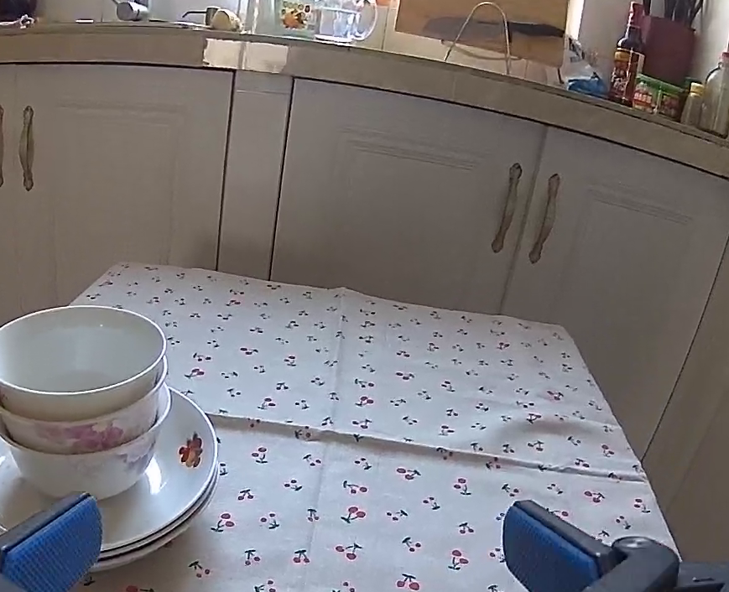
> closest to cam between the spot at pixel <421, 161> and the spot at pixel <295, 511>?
spot at pixel <295, 511>
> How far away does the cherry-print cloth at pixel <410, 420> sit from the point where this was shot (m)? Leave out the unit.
0.504
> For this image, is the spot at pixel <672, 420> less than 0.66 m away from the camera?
no
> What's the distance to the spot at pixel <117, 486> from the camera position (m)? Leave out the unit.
0.321
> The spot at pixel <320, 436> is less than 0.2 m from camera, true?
no
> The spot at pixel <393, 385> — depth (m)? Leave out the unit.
0.550
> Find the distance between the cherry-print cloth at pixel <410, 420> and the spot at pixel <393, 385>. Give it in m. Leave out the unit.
0.053
